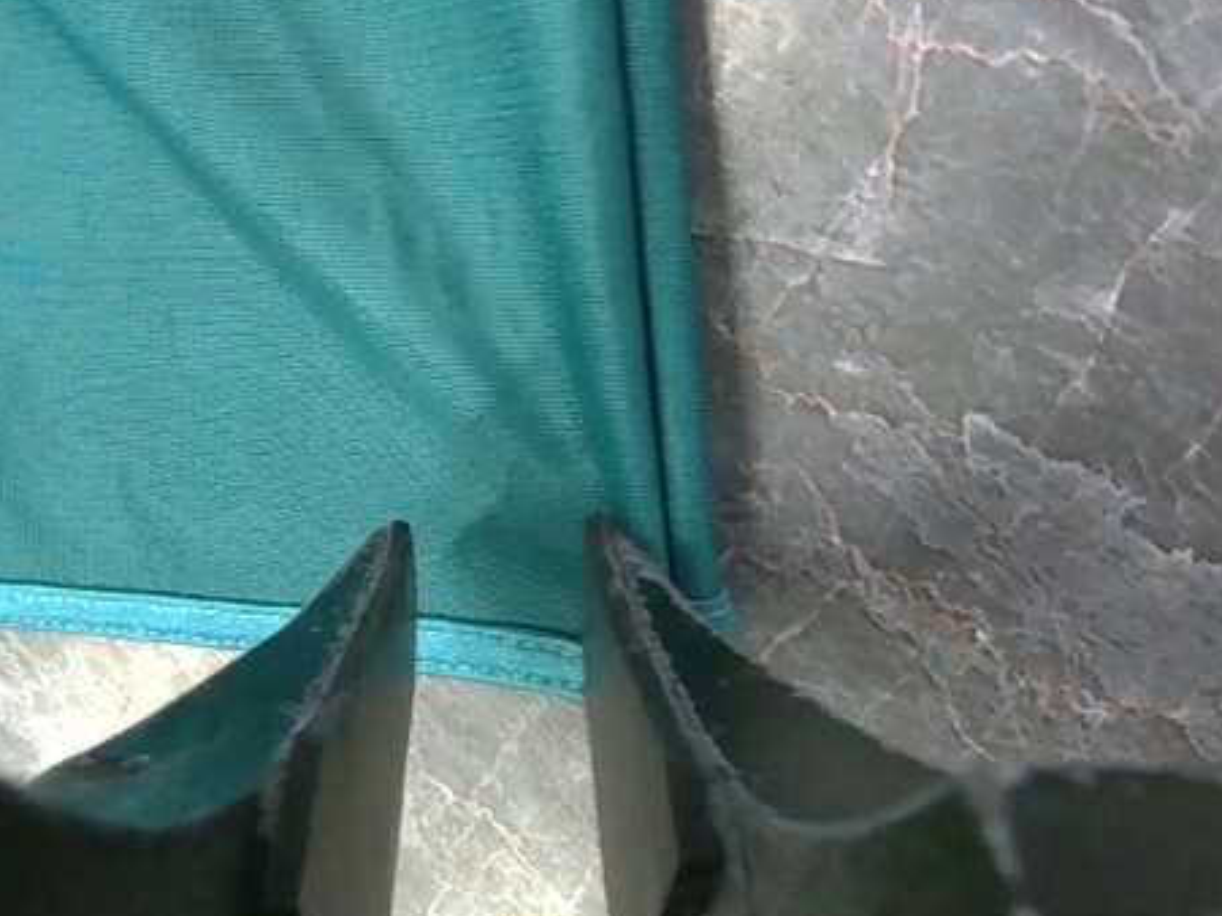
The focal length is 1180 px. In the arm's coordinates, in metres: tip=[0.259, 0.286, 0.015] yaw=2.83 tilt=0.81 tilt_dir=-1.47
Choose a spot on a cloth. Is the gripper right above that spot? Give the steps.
Cloth: at (98, 90)
Where the gripper would land: (522, 535)
Gap right in the image ≈ -0.069 m
Gap up in the image ≈ 0.061 m
Image right, in the arm's axes = (cos(yaw), sin(yaw)) = (cos(2.83), sin(2.83)) = (-0.952, 0.307)
Image up, in the arm's axes = (-sin(yaw), cos(yaw)) = (-0.307, -0.952)
Move = gap right × image right + gap up × image up = -0.069 × (-0.952, 0.307) + 0.061 × (-0.307, -0.952) = (0.047, -0.079) m
Target = tip + move = (0.259, 0.286) + (0.047, -0.079) = (0.306, 0.207) m
Length of the move = √(0.047² + (-0.079)²) = 0.092 m
Lined up (within 0.02 m)? 0.092 ≥ 0.02, so no
